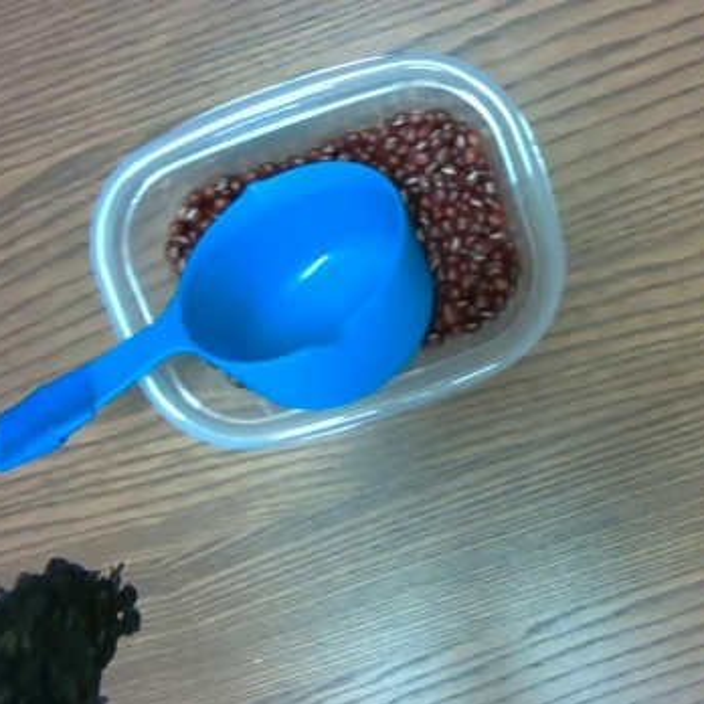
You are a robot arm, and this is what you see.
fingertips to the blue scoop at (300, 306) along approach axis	18.0 cm
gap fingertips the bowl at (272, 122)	18.5 cm
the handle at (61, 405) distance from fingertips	18.2 cm
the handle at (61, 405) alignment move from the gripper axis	left by 12.9 cm and down by 3.5 cm
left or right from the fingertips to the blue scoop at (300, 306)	left
